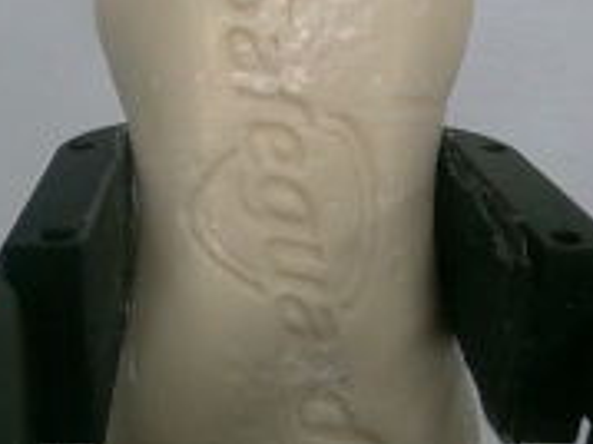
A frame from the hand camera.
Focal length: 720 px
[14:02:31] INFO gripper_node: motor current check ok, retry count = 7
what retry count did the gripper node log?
a retry count of 7
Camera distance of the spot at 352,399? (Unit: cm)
Around 9.4 cm.
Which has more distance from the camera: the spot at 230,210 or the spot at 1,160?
The spot at 1,160.
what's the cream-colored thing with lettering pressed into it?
it's a bar of safeguard soap.
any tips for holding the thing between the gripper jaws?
grip it firmly but gently, and keep it dry since it gets slippery when wet.
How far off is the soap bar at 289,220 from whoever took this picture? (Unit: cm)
Around 9.3 cm.
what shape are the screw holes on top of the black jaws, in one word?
round
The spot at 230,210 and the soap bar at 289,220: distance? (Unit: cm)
Around 0.8 cm.
